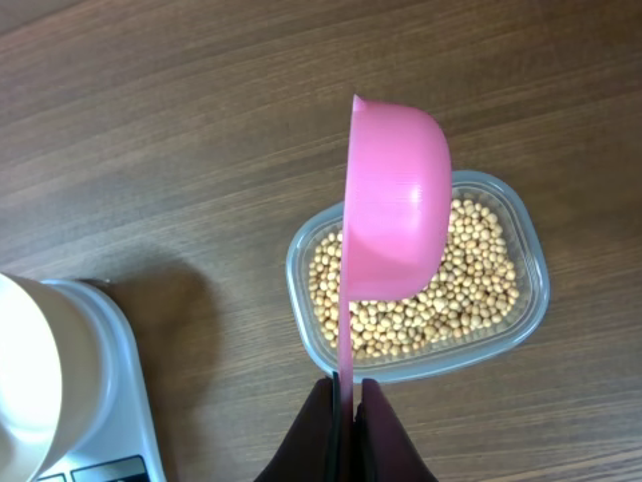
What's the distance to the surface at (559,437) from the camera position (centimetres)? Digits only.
30.7
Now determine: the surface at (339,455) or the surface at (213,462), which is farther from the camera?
surface at (213,462)
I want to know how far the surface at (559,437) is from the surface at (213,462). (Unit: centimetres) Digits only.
27.4
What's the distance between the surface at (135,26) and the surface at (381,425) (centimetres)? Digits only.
46.6
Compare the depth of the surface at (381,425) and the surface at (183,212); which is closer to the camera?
surface at (381,425)
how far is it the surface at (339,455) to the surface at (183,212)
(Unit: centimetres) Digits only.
35.1
